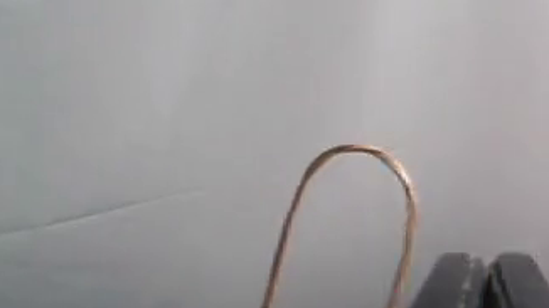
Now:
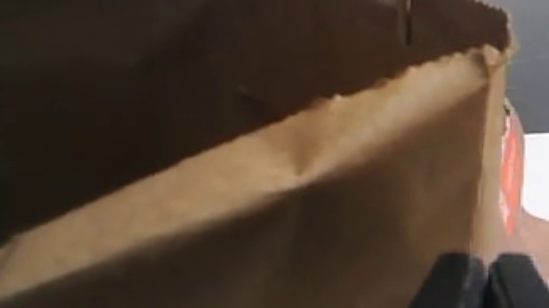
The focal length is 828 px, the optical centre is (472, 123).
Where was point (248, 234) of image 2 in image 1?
out of view
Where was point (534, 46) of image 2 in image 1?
hidden
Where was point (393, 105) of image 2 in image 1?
out of view
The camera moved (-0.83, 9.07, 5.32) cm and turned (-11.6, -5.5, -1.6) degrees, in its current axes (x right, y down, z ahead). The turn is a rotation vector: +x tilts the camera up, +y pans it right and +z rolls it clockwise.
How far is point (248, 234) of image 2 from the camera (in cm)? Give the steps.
Same point in image 1: out of view, so can't triangulate
Estimated depth ≈ 12.0 cm
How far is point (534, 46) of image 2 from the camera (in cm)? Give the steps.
Same point in image 1: hidden, so can't triangulate
Estimated depth ≈ 90.0 cm
